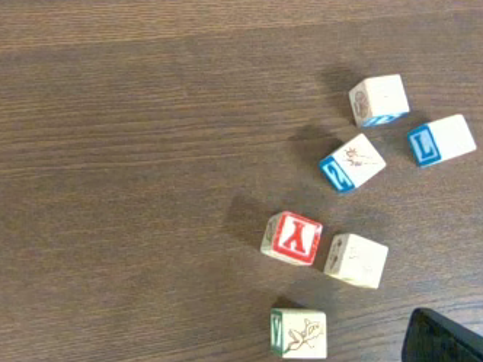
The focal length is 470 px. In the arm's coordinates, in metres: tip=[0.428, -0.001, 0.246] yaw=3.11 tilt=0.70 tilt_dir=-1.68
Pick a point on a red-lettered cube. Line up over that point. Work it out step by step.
Red-lettered cube: pixel (293, 233)
Where the gripper would land: (149, 300)
Gap right in the picture ≈ 0.099 m
Gap up in the picture ≈ 0.048 m
Picture right, in the arm's axes = (cos(yaw), sin(yaw)) = (cos(3.11), sin(3.11)) = (-1.000, 0.032)
Picture up, in the arm's axes = (-sin(yaw), cos(yaw)) = (-0.032, -1.000)
Move = gap right × picture right + gap up × picture up = 0.099 × (-1.000, 0.032) + 0.048 × (-0.032, -1.000) = (-0.101, -0.045) m
Goal = tip + move = (0.428, -0.001) + (-0.101, -0.045) = (0.327, -0.046) m
Length of the move = √((-0.101)² + (-0.045)²) = 0.111 m
Lined up before moving (within 0.02 m)? 0.111 ≥ 0.02, so no
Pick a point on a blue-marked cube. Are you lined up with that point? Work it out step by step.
Blue-marked cube: pixel (441, 140)
Where the gripper would land: (149, 300)
Gap right in the picture ≈ 0.217 m
Gap up in the picture ≈ 0.120 m
Picture right, in the arm's axes = (cos(yaw), sin(yaw)) = (cos(3.11), sin(3.11)) = (-1.000, 0.032)
Picture up, in the arm's axes = (-sin(yaw), cos(yaw)) = (-0.032, -1.000)
Move = gap right × picture right + gap up × picture up = 0.217 × (-1.000, 0.032) + 0.120 × (-0.032, -1.000) = (-0.221, -0.113) m
Goal = tip + move = (0.428, -0.001) + (-0.221, -0.113) = (0.207, -0.114) m
Length of the move = √((-0.221)² + (-0.113)²) = 0.248 m
Lined up (within 0.02 m)? 0.248 ≥ 0.02, so no
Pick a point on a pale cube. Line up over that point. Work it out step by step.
Pale cube: pixel (298, 324)
Where the gripper would land: (149, 300)
Gap right in the picture ≈ 0.100 m
Gap up in the picture ≈ -0.014 m
Picture right, in the arm's axes = (cos(yaw), sin(yaw)) = (cos(3.11), sin(3.11)) = (-1.000, 0.032)
Picture up, in the arm's axes = (-sin(yaw), cos(yaw)) = (-0.032, -1.000)
Move = gap right × picture right + gap up × picture up = 0.100 × (-1.000, 0.032) + (-0.014) × (-0.032, -1.000) = (-0.100, 0.017) m
Goal = tip + move = (0.428, -0.001) + (-0.100, 0.017) = (0.328, 0.016) m
Length of the move = √((-0.100)² + 0.017²) = 0.101 m
Lined up before moving (within 0.02 m)? 0.101 ≥ 0.02, so no
